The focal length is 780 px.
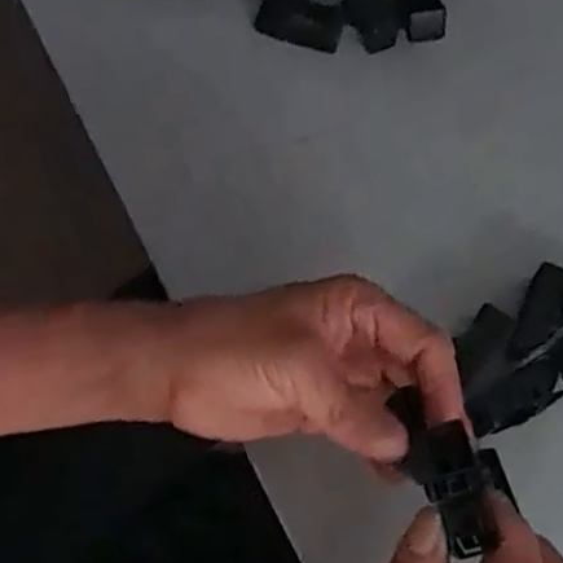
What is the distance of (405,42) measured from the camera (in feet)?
1.515

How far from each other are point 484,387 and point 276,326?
0.395 ft

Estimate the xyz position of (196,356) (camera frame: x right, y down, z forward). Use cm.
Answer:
(-3.2, 2.9, 29.8)

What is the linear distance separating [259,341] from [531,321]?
0.506 ft

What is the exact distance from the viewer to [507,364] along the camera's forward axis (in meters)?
0.366

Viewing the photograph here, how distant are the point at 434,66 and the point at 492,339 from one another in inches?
6.77

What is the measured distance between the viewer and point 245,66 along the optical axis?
47.0 centimetres

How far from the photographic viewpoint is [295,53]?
1.545ft

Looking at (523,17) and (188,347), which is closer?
(188,347)

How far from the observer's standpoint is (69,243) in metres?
0.448

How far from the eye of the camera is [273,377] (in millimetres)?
292

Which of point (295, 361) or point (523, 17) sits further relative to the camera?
point (523, 17)

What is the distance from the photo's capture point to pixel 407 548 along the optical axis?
262 millimetres

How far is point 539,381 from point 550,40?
212 mm

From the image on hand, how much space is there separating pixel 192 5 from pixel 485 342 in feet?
0.889

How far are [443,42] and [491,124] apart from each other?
57mm

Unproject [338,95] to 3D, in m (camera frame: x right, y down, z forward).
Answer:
(0.034, -0.106, 0.463)

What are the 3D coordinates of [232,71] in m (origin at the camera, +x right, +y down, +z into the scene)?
(-0.027, -0.119, 0.470)

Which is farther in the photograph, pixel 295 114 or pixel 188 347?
pixel 295 114

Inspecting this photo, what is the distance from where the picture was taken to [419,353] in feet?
0.977

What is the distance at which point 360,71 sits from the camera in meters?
0.465
